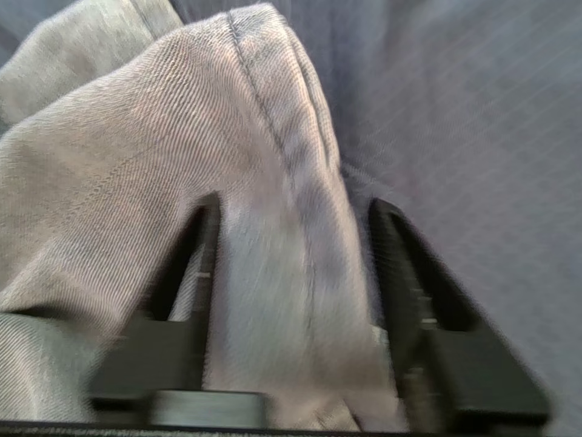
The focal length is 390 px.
the spot at pixel (99, 175) camera distance	0.140m.
the spot at pixel (16, 275) depth	0.149m.
point-to-point distance the spot at pixel (257, 227)–the spot at pixel (16, 275)	0.103m.
the spot at pixel (522, 207) z-depth	0.176m.
